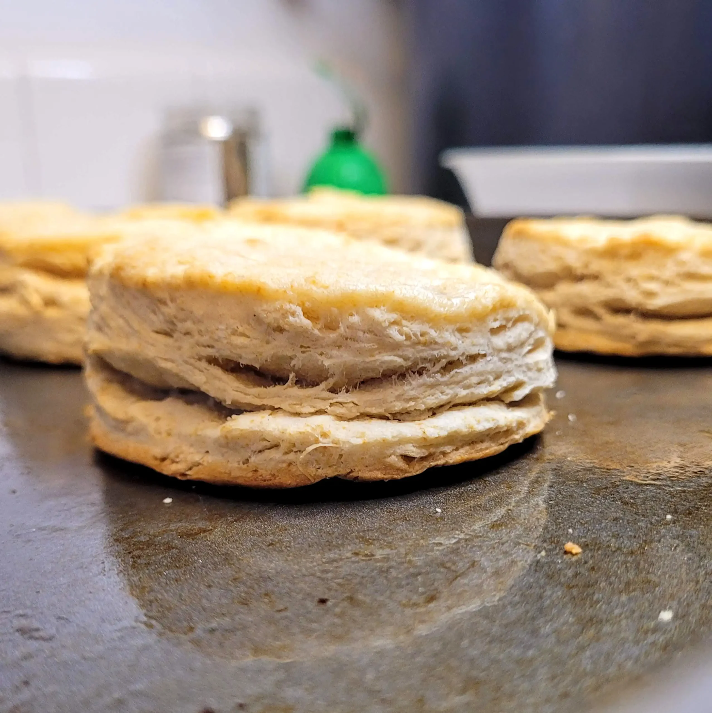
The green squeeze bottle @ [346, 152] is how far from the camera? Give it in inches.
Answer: Its depth is about 36.1 inches.
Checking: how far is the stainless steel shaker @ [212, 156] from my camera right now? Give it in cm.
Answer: Approximately 83.6 centimetres.
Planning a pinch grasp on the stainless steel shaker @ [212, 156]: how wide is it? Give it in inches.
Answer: Approximately 2.9 inches.
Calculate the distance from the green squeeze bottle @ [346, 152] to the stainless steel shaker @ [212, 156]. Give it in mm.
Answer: 125 millimetres
